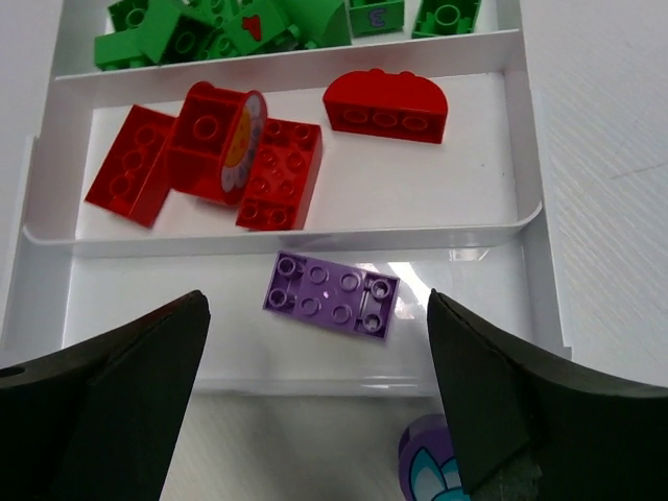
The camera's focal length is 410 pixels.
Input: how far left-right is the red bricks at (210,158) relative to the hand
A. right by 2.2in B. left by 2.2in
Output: B
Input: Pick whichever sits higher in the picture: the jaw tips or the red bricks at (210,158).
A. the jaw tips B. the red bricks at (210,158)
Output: B
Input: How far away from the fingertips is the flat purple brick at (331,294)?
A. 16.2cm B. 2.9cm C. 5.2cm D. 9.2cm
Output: C
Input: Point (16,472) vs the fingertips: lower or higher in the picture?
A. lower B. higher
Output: A
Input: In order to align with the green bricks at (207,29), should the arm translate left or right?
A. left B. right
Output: A
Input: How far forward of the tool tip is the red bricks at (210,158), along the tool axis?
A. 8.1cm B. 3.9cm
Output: A
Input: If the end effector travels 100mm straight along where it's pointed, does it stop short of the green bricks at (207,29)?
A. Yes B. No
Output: A
